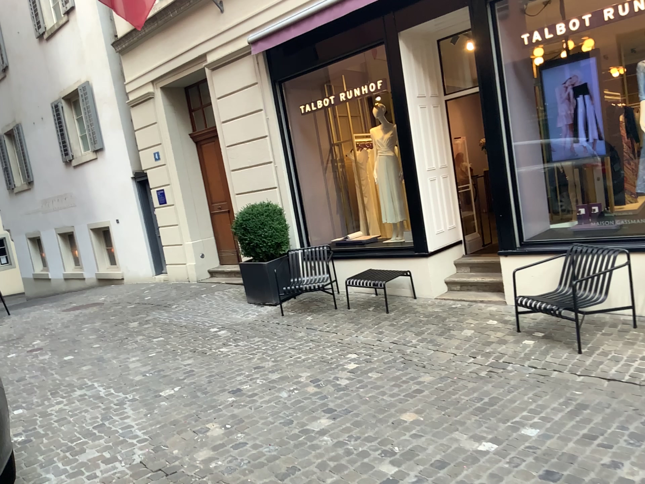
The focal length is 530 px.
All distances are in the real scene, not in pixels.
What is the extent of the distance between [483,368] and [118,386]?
3210mm

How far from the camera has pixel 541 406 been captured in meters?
3.56

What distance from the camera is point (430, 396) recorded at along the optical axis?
389 cm

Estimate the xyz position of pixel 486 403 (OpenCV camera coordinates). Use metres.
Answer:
(1.16, 1.10, 3.67)

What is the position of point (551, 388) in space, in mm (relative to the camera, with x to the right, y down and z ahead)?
(1681, 1044, 3826)

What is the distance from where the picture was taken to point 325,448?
3230 millimetres

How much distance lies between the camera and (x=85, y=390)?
479 centimetres

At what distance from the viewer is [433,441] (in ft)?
10.5

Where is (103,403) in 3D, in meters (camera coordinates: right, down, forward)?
(-1.76, 1.33, 4.40)

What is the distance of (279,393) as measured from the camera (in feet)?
13.9

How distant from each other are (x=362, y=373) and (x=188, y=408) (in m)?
1.44

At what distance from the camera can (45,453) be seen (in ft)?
11.5

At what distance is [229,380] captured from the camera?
183 inches

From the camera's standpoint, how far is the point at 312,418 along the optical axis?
3.69 metres
